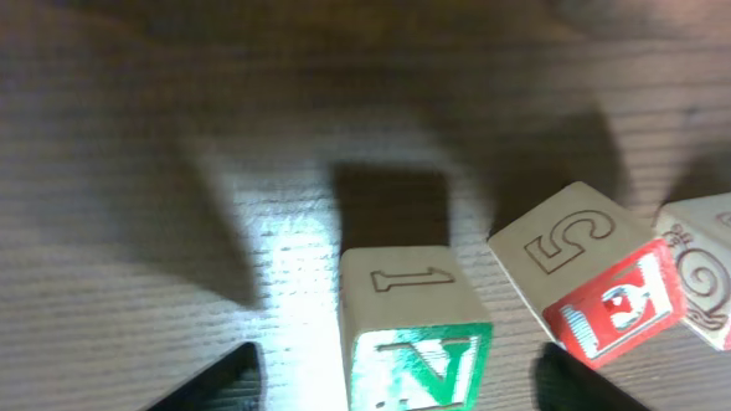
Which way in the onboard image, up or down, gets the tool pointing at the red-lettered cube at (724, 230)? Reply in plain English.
Up from the camera's view.

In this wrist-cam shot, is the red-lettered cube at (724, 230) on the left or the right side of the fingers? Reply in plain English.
Right.

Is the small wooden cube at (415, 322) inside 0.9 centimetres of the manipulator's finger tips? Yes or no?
No.

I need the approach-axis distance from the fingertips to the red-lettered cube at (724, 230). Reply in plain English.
2.3 centimetres or so.

